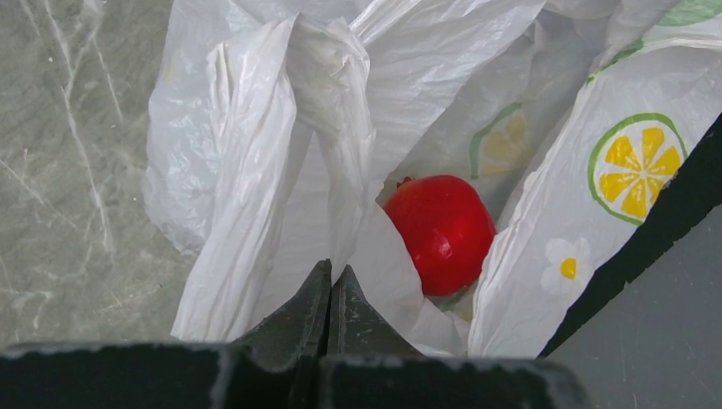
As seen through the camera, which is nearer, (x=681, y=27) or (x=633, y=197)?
(x=681, y=27)

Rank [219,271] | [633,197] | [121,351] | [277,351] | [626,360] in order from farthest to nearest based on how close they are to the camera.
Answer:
[626,360] > [633,197] > [219,271] > [277,351] > [121,351]

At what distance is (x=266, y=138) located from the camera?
0.116 metres

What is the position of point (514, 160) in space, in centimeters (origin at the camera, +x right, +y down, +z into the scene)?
(11.4, -3.3, 32.2)

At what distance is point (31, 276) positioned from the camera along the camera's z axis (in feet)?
0.879

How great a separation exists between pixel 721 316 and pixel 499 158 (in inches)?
9.39

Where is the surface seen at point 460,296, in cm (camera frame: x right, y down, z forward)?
(6.0, 5.6, 26.1)

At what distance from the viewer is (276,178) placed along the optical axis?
0.118 metres

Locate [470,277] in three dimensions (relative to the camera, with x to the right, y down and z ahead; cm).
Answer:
(6.3, 4.3, 25.0)

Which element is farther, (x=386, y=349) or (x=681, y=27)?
(x=681, y=27)

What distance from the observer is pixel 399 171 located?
30.9 centimetres

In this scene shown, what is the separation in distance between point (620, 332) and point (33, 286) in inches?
16.71

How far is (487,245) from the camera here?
24.9 cm

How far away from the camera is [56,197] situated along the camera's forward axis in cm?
27.4

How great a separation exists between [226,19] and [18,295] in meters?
0.232

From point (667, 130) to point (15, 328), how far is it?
1.354 feet

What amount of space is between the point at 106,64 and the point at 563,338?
0.382 metres

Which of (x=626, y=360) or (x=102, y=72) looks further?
(x=626, y=360)

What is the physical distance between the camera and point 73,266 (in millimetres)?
273

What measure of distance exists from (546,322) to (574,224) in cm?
5.9

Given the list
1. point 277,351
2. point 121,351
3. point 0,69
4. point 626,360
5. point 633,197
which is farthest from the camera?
point 626,360

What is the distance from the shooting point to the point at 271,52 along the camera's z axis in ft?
0.373

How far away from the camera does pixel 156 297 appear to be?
0.919 feet
